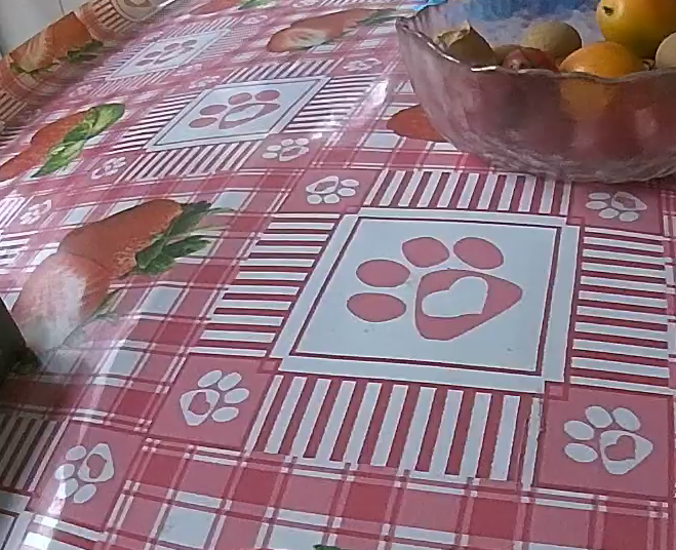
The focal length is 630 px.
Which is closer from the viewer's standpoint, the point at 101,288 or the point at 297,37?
the point at 101,288

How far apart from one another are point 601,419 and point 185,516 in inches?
3.91

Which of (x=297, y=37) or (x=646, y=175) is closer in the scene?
(x=646, y=175)

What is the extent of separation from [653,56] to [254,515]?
0.689ft

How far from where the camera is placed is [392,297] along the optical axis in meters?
0.177

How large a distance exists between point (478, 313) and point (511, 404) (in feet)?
0.105

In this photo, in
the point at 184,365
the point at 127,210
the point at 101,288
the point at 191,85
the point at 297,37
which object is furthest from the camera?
the point at 297,37

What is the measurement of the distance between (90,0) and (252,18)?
17.1 cm

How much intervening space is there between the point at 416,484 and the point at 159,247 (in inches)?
5.52

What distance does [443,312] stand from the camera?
168mm

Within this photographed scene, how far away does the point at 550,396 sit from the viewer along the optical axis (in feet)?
0.457

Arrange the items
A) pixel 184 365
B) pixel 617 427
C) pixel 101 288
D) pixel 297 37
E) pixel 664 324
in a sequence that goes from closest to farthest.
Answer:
pixel 617 427 → pixel 664 324 → pixel 184 365 → pixel 101 288 → pixel 297 37

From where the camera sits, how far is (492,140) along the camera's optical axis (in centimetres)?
20.2

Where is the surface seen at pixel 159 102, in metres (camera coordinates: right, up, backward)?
(-0.108, 0.104, -0.355)

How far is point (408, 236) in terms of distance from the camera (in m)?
0.199

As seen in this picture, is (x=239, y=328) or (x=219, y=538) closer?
(x=219, y=538)

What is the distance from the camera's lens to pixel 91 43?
499mm

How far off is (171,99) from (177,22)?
0.669ft

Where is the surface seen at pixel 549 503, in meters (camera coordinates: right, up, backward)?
(0.043, -0.046, -0.118)

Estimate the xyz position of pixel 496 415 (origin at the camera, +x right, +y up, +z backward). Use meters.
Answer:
(0.036, -0.032, -0.138)

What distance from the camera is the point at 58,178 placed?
31.1 cm

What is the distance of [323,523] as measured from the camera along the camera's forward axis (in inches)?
5.02

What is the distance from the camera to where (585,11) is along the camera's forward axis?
0.248m
